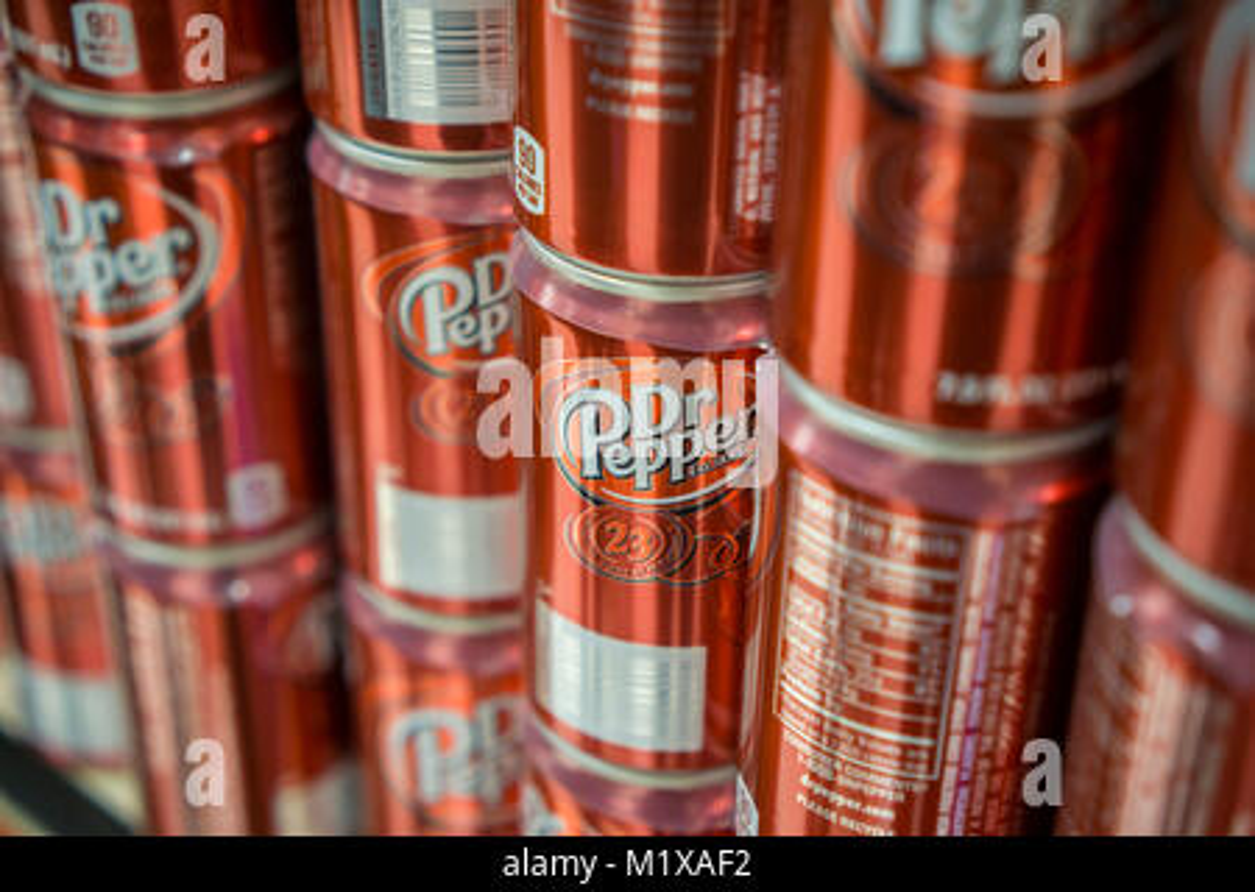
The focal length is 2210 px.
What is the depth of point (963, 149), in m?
0.346
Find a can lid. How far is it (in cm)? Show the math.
Location: (938, 436)
Endpoints: (785, 388), (1105, 439)
Size in pixels = √((1105 - 785)² + (439 - 388)²) = 324 px
Physical size ≈ 5.5 cm
Distance = focal length · physical size / size in pixels = 2210 · 5.5 / 324 = 37.5 cm
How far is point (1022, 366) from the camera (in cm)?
36.1
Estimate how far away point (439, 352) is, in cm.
48.3
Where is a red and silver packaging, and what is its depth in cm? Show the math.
Location: (642, 508)
Endpoints: (631, 285), (648, 765)
Size in pixels = √((648 - 631)² + (765 - 285)²) = 480 px
Physical size ≈ 9.6 cm
Distance = focal length · physical size / size in pixels = 2210 · 9.6 / 480 = 44.2 cm
